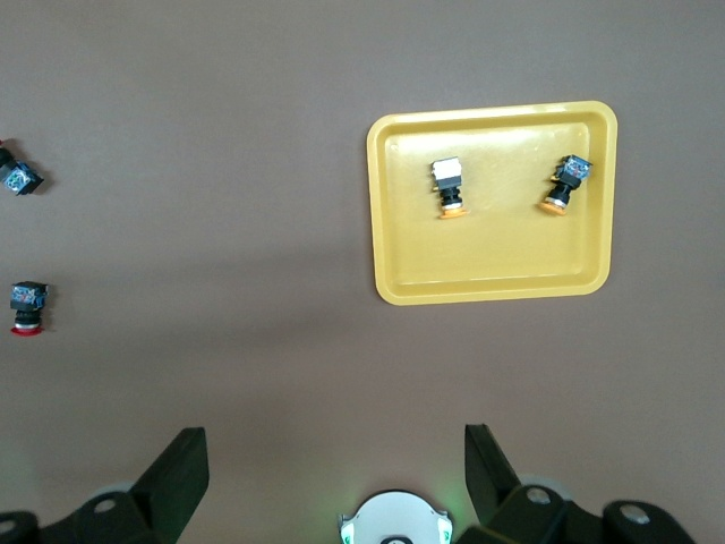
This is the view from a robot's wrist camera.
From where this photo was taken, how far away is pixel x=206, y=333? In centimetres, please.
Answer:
67.8 cm
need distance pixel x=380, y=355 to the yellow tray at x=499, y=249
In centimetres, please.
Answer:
23.9 cm
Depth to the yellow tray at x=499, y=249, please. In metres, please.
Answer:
0.641 m
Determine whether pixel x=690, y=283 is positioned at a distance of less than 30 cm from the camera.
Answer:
no
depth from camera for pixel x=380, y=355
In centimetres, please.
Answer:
68.0 cm
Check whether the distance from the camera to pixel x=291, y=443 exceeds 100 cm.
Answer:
no
